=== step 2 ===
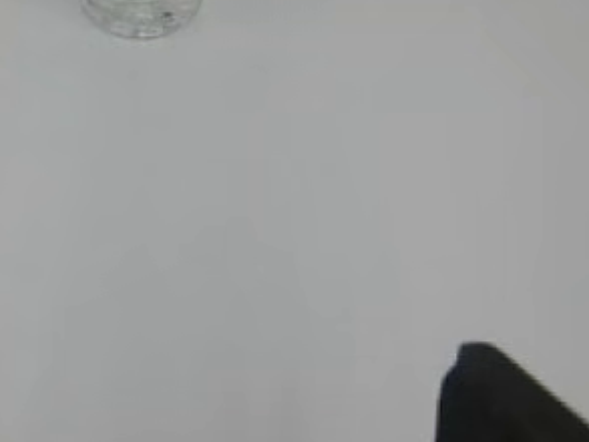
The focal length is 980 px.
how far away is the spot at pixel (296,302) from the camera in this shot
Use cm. About 38.4 cm from the camera.
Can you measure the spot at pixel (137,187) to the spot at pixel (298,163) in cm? Approximately 7.0 cm.
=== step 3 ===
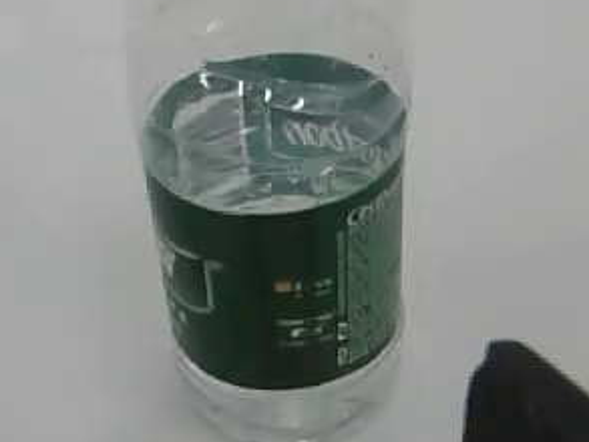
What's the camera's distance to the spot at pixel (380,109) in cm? The camera is 19.0 cm from the spot at pixel (380,109).
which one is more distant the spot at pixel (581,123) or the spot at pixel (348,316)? It's the spot at pixel (581,123).
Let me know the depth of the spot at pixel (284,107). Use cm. It's 18.4 cm away.
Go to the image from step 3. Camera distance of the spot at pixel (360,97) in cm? It's roughly 18.7 cm from the lens.
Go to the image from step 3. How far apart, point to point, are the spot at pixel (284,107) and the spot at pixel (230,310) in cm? Straight line: 5.1 cm.
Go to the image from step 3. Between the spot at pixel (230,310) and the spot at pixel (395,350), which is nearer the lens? The spot at pixel (230,310) is nearer.
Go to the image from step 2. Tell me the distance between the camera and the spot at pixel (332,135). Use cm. Around 43.5 cm.
